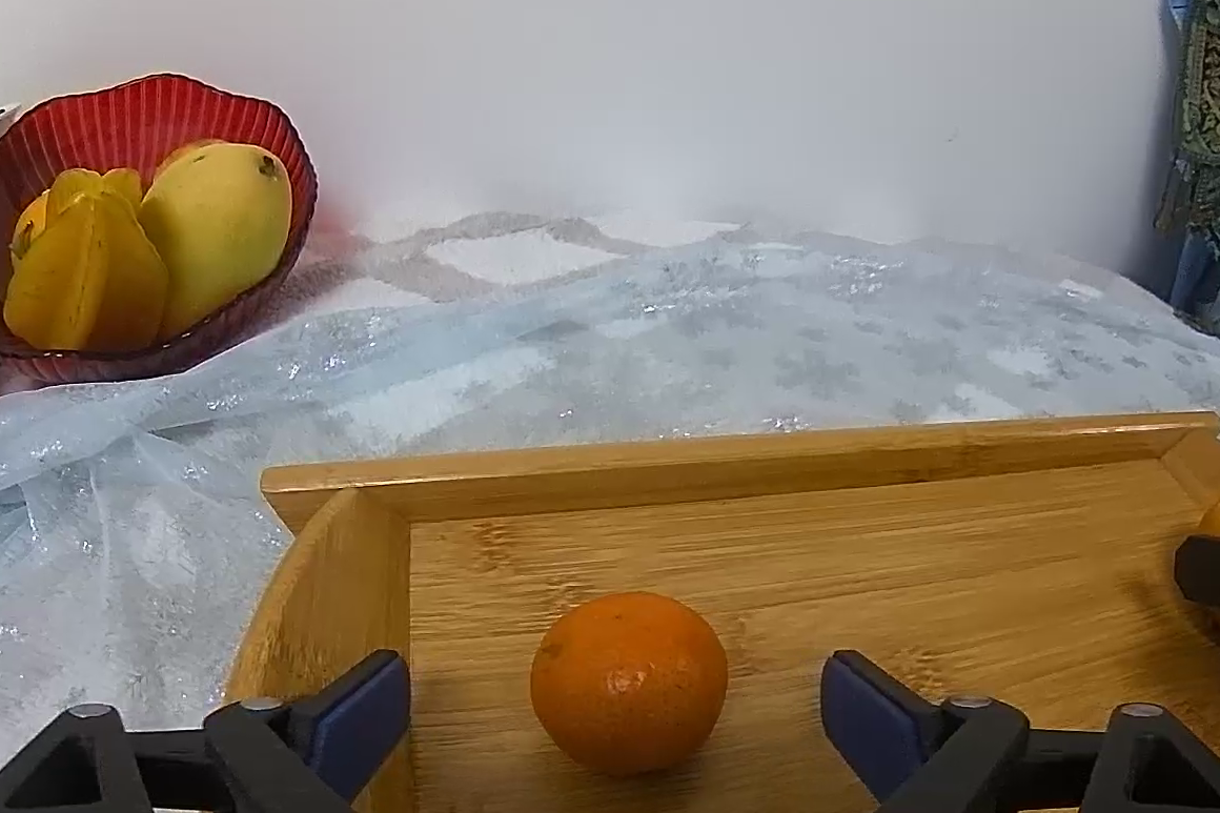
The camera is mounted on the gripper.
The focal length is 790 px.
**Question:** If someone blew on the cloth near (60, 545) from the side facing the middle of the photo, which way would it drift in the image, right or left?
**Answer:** Left.

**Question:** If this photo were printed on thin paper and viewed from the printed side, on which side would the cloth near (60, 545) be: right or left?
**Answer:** Left.

